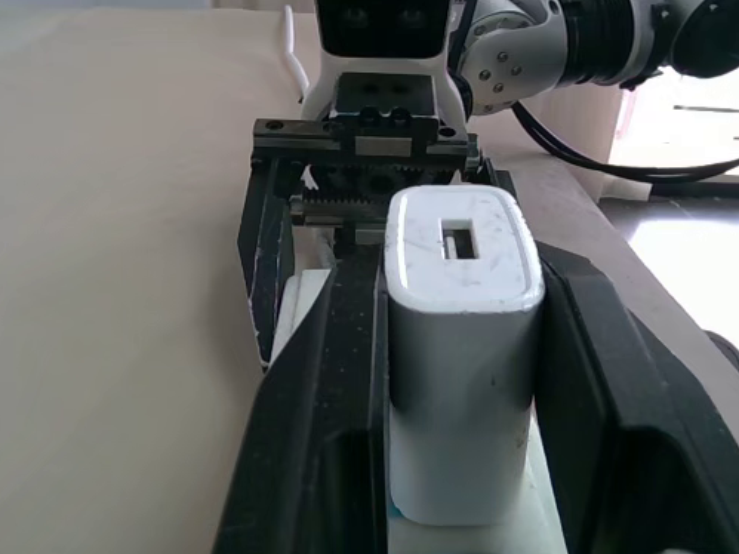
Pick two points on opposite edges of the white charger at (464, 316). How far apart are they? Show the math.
Physical size: about 5.7 cm
Endpoints: (464, 185), (464, 525)
Size in the image = 525 - 185 = 340 px
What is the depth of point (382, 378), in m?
0.064
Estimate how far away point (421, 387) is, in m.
0.083
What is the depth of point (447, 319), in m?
0.076
